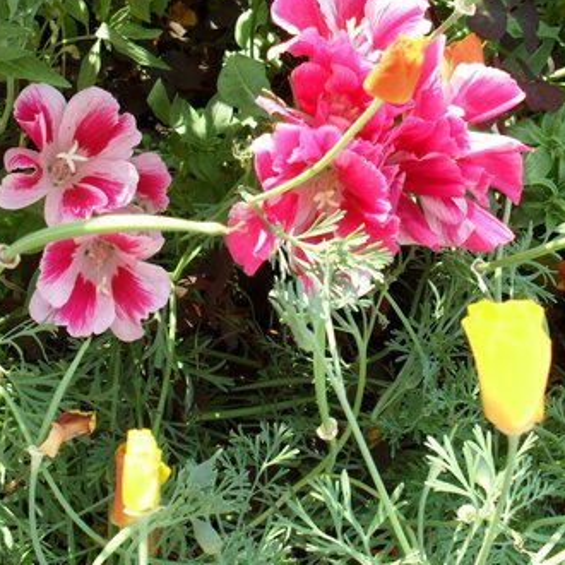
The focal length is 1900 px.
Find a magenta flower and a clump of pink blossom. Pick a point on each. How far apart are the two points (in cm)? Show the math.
Magenta flower: at (317, 194), depth ~ 57.6 cm
Clump of pink blossom: at (389, 149), depth ~ 56.8 cm
Gap across the image ~ 2.5 cm
Depth gap = 57.6 - 56.8 = 0.8 cm
Distance = sqrt(gap across the image**2 + depth gap**2) = sqrt(2.5**2 + 0.8**2) = 2.6 cm
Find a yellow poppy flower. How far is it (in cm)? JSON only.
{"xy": [511, 362], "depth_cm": 49.4}
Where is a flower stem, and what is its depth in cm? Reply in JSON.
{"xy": [547, 249], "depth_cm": 58.7}
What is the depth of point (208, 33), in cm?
72.8
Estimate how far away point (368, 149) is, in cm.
55.7
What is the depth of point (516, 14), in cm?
65.4
